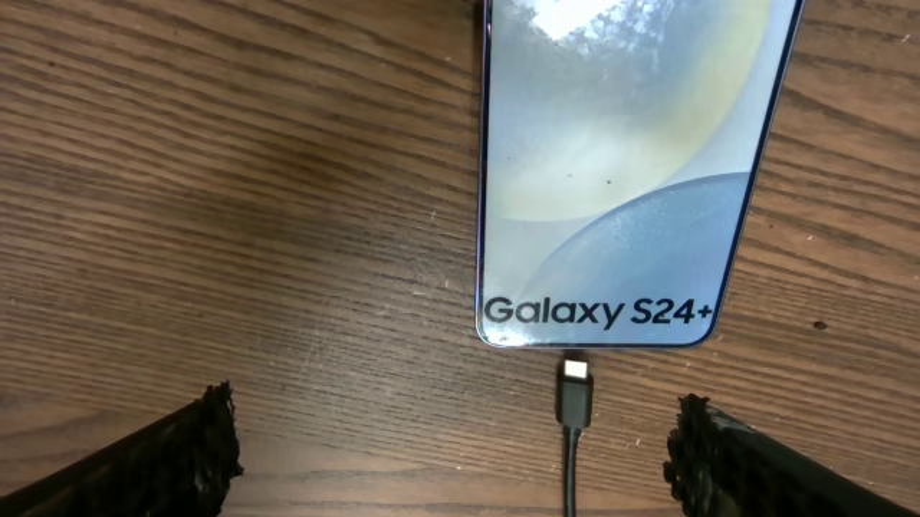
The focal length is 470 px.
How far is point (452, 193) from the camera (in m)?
0.137
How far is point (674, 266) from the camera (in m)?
0.137
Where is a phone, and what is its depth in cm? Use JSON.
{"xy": [630, 84], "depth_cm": 11.8}
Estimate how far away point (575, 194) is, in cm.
12.9
